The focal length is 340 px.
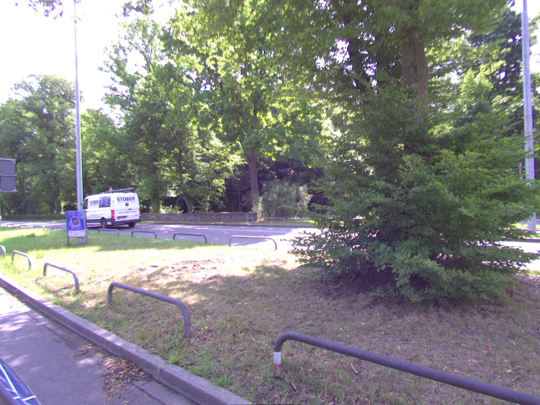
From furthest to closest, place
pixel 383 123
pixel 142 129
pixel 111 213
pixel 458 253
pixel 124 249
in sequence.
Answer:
pixel 142 129 → pixel 111 213 → pixel 124 249 → pixel 383 123 → pixel 458 253

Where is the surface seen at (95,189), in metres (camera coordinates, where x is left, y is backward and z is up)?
(21.81, -42.06, 1.55)

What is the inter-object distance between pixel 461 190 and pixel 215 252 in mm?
6267

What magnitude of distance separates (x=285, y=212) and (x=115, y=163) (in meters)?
23.6

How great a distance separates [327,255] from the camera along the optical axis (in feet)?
25.3

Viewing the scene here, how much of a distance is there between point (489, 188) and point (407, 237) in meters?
1.13

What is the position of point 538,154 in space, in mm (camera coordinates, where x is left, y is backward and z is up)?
(-3217, -4038, 556)

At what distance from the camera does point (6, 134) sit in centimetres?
4756

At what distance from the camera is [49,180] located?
47.1 meters

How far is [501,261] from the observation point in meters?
3.86

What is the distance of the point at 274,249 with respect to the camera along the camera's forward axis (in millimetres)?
9898

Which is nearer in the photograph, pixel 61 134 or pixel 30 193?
pixel 61 134

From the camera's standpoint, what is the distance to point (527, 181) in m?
4.24

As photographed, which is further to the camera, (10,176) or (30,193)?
(30,193)

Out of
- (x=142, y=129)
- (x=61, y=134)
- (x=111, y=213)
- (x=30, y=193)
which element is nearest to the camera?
(x=111, y=213)

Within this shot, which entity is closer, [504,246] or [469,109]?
[504,246]

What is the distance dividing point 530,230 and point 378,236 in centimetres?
180

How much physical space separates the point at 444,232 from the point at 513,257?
27.1 inches

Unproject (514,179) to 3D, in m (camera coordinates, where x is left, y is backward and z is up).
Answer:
(-3.15, -4.35, 0.29)

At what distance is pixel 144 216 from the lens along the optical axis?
21.6 meters

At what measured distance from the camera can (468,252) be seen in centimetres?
379

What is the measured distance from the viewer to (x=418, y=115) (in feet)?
15.1

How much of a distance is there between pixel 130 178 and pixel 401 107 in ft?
130
